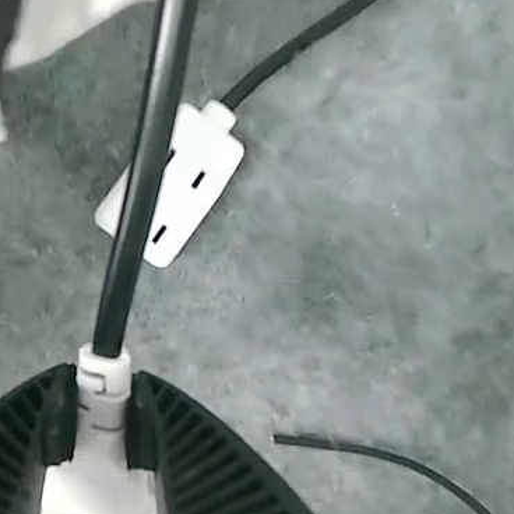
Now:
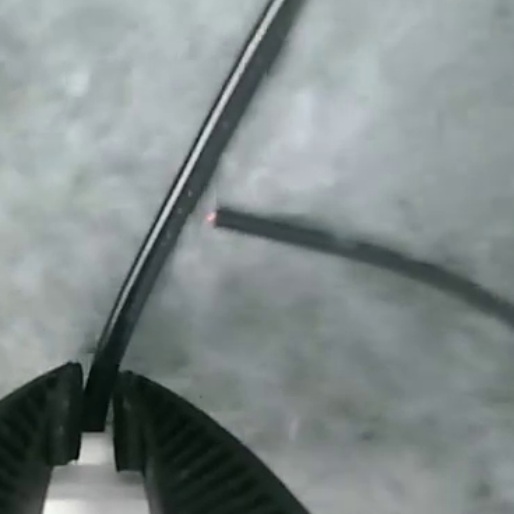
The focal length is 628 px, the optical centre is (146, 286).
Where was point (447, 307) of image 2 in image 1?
[389, 468]
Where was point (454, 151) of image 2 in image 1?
[369, 398]
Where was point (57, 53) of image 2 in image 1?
[197, 380]
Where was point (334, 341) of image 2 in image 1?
[340, 493]
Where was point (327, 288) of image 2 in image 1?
[330, 466]
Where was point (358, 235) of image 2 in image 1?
[338, 439]
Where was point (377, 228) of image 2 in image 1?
[346, 435]
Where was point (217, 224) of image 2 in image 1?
[273, 442]
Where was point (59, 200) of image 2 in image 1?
hidden
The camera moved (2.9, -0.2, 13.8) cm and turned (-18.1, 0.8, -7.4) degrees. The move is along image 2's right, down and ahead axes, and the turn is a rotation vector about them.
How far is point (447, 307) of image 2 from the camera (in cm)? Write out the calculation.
Match in image 1: (389, 468)
Lens distortion: small
With the camera's turn undone = (389, 468) rotated by (18.1, -0.8, 7.4) degrees = (356, 292)
Disparity in x = 356 − 447 = -91 px
Pixels from centre = 356 − 146 = 210 px
Depth = (focal length × move right − pixels from centre × move ahead) / disparity = (628 × 2.9 − 210 × 13.8) / (-91) = (1821.2 − 2898) / (-91) = -1076.8 / (-91) = 11.8 cm
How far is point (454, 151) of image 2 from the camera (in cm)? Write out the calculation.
Match in image 1: (369, 398)
Lens distortion: small
With the camera's turn undone = (369, 398) rotated by (18.1, -0.8, 7.4) degrees = (353, 225)
Disparity in x = 353 − 454 = -101 px
Pixels from centre = 353 − 146 = 207 px
Depth = (focal length × move right − pixels from centre × move ahead) / disparity = (628 × 2.9 − 207 × 13.8) / (-101) = (1821.2 − 2856.6) / (-101) = -1035.4 / (-101) = 10.3 cm
